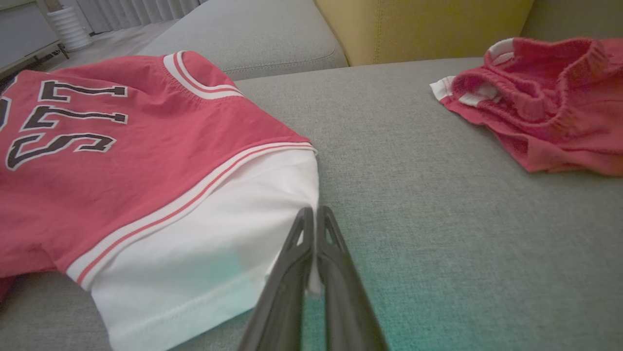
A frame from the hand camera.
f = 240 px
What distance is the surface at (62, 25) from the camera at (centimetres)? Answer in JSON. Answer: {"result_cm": 224.5}
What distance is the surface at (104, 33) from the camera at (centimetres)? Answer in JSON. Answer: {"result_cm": 289.4}
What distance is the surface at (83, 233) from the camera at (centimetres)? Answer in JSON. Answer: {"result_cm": 13.3}
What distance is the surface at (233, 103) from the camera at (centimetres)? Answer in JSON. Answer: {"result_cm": 19.7}
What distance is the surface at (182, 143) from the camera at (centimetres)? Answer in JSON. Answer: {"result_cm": 18.3}
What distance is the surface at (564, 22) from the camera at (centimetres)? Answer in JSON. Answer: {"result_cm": 36.5}
